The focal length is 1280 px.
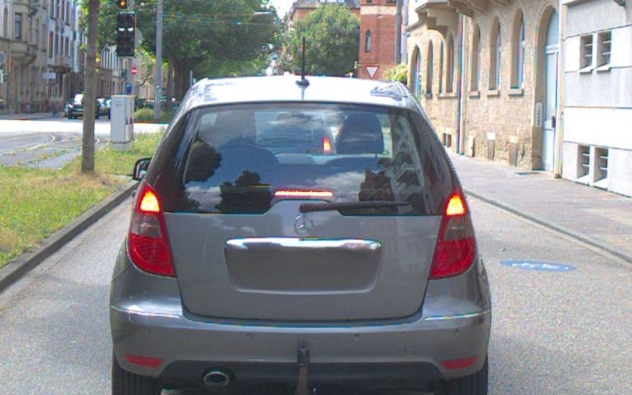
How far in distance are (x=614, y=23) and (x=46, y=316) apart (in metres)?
16.4

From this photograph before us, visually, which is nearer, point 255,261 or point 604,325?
point 255,261

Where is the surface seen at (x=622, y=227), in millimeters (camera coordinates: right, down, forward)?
(3973, 355, 16610)

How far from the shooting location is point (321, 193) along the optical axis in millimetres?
5607

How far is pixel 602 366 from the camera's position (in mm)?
7692

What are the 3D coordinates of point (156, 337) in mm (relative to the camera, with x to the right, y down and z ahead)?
(-688, 569, 5519)

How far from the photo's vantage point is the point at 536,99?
1164 inches

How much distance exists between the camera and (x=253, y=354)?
18.1 feet

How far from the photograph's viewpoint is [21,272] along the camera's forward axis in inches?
425

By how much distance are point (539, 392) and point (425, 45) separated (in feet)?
140

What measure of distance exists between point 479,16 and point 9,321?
29773 millimetres

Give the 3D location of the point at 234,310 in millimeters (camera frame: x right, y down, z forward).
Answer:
(-353, 463, 5578)

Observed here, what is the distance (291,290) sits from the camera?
549cm

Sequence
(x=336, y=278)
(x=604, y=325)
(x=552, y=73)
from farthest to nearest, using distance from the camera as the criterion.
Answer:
1. (x=552, y=73)
2. (x=604, y=325)
3. (x=336, y=278)

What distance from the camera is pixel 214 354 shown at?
5461mm

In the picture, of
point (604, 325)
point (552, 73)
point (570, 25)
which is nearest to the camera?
point (604, 325)

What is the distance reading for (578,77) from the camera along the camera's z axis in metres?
25.5

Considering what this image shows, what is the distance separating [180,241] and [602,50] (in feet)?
64.6

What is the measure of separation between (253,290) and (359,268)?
469 millimetres

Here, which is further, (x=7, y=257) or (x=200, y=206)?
(x=7, y=257)

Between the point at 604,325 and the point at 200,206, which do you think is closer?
the point at 200,206

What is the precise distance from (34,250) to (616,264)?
5724mm

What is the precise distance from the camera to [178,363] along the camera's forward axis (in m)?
5.54
